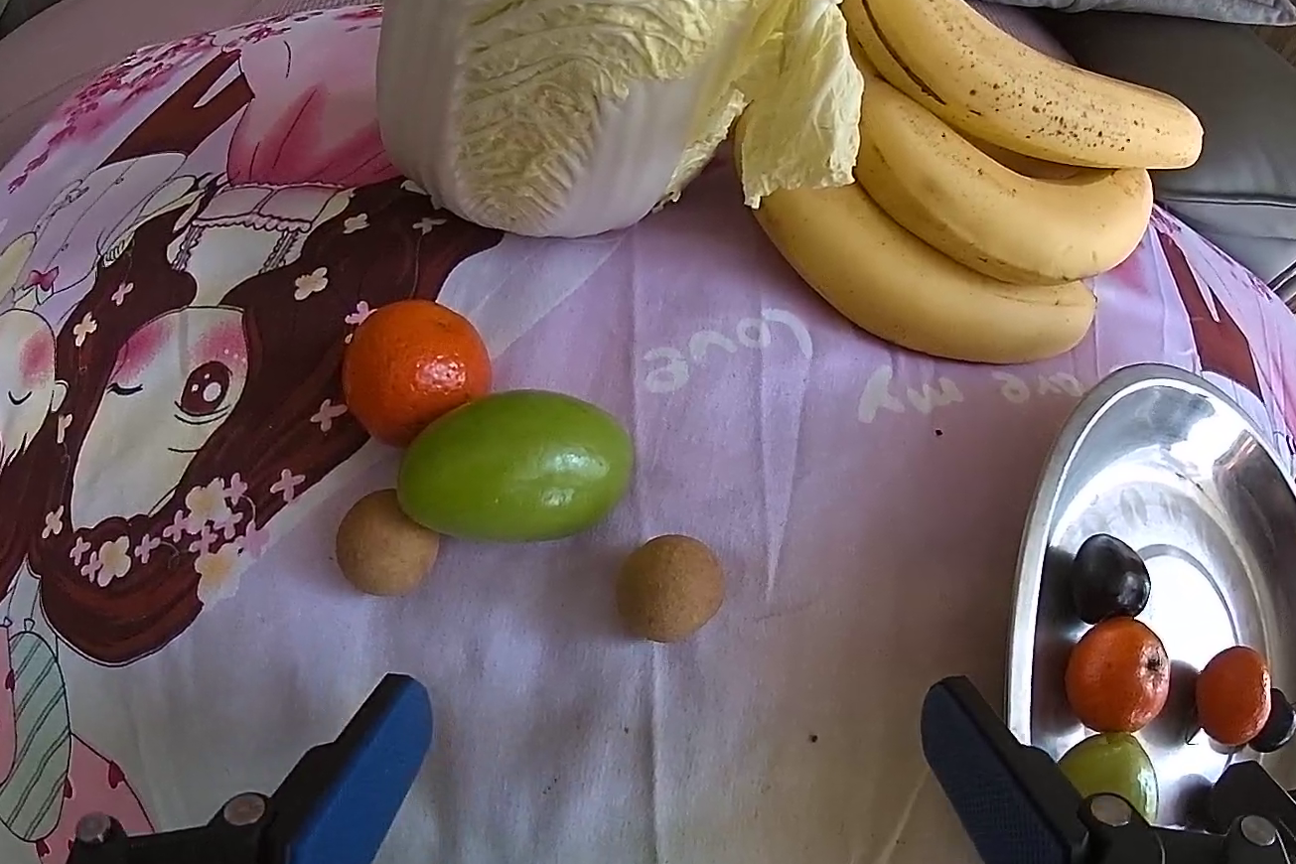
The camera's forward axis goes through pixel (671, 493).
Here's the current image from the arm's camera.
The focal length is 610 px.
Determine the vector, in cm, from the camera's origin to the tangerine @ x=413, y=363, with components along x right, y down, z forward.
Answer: -6.3, -3.6, 13.7
